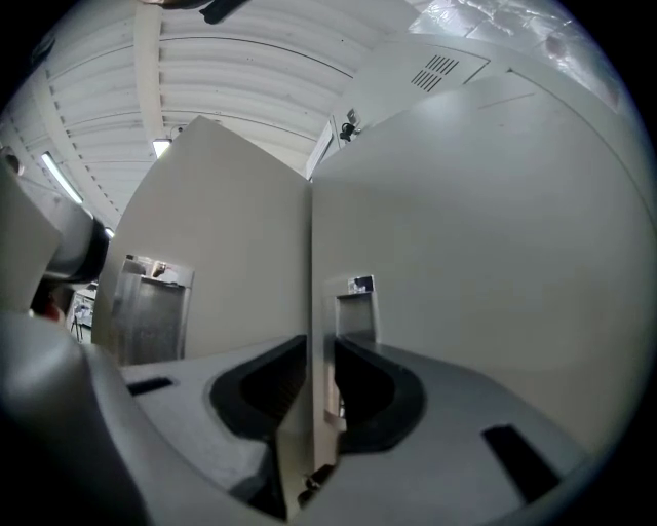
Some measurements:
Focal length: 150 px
Operator: From the camera's point of view, is the locker door at (461,236) or pixel (402,224) farther away?
Robot: Given pixel (402,224) and the locker door at (461,236), the farther one from the lens is pixel (402,224).
Operator: how far is the locker door at (461,236) from pixel (373,302) in real life
(Unit: inches)
Robot: The locker door at (461,236) lies at a distance from pixel (373,302) of about 2.8 inches.
Operator: How far does pixel (262,246) lie from the point of view of this shot? (Unit: inches)
Robot: By my estimate, pixel (262,246) is 5.0 inches from the camera.
Operator: camera to pixel (209,241) distance pls
(Unit: inches)
Robot: By my estimate, pixel (209,241) is 4.0 inches from the camera.
Operator: Depth of pixel (443,255) from the viewer? (Unit: inches)
Robot: The camera is separated from pixel (443,255) by 3.2 inches.
Operator: Pixel (214,259) — depth? (Unit: inches)
Robot: Seen from the camera, pixel (214,259) lies at a depth of 4.0 inches.
Operator: If I'm looking through this camera, how far away is pixel (373,302)? (Unit: inches)
Robot: From the lens, pixel (373,302) is about 4.1 inches away.
Operator: Is pixel (332,283) less than 10 inches away from where the picture was taken? Answer yes or no.
Robot: yes
